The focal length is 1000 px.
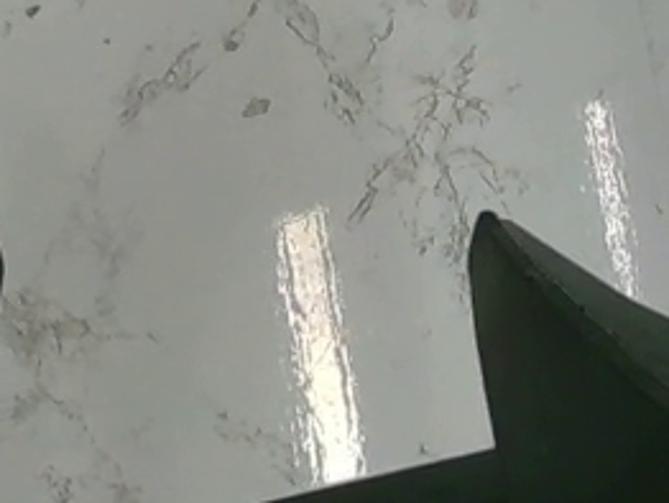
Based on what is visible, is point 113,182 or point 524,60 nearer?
point 113,182

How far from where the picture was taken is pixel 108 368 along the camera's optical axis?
34.7 cm

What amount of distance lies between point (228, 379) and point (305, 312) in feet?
0.119

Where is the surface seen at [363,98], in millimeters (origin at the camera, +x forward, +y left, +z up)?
(375, -11, 58)

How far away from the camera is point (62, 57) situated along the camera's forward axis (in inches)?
13.37

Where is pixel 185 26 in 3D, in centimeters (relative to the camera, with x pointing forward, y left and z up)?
(35.3, 5.4, 8.1)

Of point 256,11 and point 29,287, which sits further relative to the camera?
point 256,11

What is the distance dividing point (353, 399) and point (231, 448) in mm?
48

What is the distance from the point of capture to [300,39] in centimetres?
36.7

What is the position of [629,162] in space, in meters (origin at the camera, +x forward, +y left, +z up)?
(0.411, -0.117, 0.036)

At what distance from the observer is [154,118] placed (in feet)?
1.149

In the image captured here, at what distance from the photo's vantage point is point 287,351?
367 mm

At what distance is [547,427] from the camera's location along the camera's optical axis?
0.393 feet

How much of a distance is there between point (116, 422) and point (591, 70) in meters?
0.228

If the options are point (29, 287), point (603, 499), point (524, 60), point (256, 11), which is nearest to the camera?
point (603, 499)

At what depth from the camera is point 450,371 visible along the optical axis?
387mm

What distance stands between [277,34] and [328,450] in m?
0.152

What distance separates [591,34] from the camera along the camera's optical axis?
1.328ft

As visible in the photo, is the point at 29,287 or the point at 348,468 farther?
the point at 348,468

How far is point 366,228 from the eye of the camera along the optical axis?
0.376 meters

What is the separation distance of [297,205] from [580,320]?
263 millimetres

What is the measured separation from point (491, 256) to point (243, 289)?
226 millimetres

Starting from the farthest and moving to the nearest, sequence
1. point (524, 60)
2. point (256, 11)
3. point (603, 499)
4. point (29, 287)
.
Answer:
point (524, 60) → point (256, 11) → point (29, 287) → point (603, 499)
